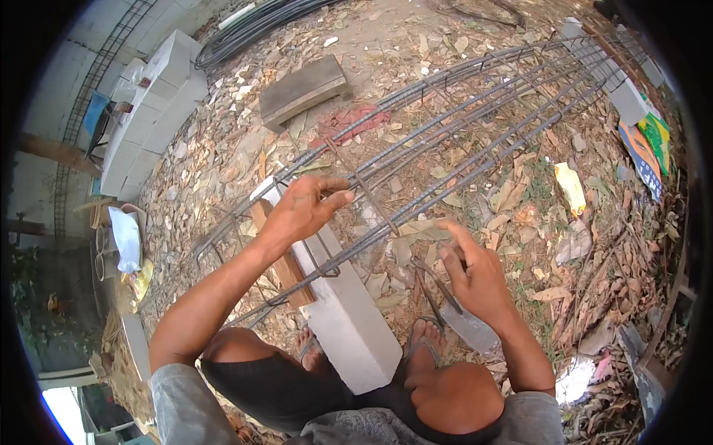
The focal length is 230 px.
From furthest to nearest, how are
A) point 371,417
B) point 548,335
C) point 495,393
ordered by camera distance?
point 548,335 > point 371,417 > point 495,393

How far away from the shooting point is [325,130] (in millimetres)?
733

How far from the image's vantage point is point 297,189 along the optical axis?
11.91 inches

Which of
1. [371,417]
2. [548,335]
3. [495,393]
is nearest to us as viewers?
[495,393]

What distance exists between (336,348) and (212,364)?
27.8 cm

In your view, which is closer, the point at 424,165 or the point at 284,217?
the point at 284,217

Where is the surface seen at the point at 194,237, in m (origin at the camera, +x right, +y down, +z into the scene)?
(-0.806, 0.009, 0.949)

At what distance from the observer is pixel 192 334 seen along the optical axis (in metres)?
0.22

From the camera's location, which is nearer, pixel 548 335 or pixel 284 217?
pixel 284 217

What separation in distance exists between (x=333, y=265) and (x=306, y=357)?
0.39m

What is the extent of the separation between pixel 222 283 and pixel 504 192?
0.70m

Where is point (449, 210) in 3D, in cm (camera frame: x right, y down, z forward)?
(27.4, -7.2, 61.6)

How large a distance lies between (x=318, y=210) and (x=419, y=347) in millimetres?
473

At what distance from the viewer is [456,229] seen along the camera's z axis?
0.28 meters

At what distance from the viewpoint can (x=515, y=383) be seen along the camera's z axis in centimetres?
25.3

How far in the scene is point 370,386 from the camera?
425mm

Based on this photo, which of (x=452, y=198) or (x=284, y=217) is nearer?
(x=284, y=217)

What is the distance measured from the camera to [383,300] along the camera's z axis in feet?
2.10

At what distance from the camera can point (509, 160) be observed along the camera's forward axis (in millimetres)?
554

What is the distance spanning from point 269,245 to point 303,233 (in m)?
0.05

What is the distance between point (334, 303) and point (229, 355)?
0.829ft

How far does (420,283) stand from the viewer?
0.62 meters

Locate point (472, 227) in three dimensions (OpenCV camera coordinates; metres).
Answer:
(0.338, -0.022, 0.595)
